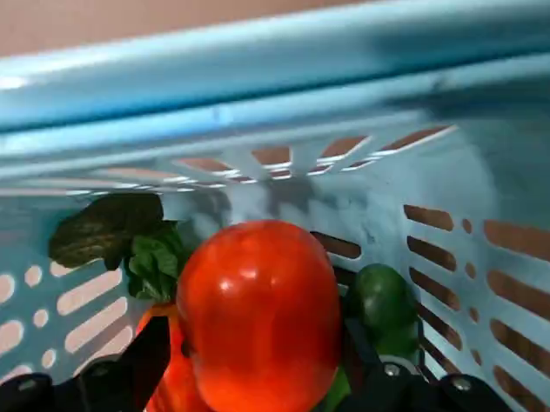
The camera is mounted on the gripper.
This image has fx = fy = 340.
sensor-to-pixel [273, 264] distance - 5.0 inches.
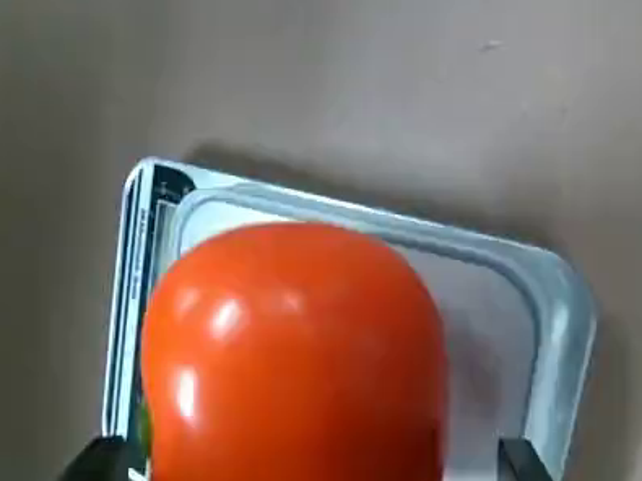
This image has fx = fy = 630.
sensor-to-pixel [426, 413] distance - 5.6 inches.
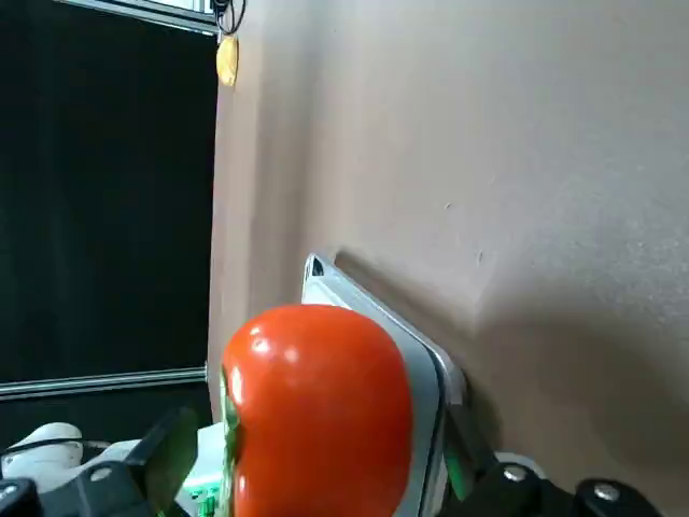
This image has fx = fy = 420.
sensor-to-pixel [576, 38] distance - 5.3 inches.
